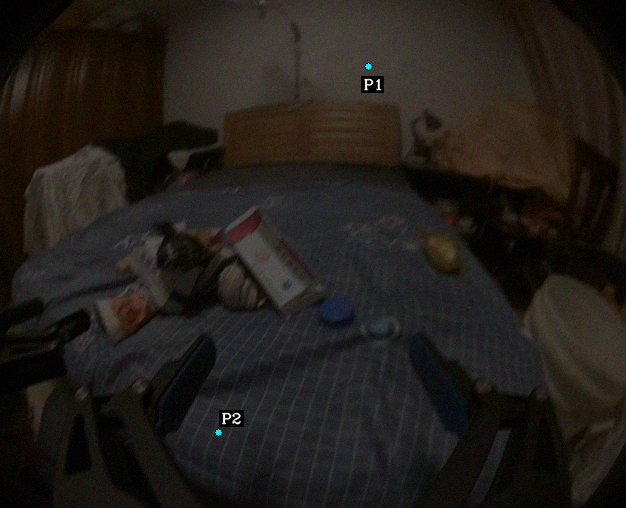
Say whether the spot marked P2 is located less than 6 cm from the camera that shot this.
nope

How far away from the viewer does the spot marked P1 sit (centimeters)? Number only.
139.3

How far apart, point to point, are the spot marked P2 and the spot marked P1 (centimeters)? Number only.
219.8

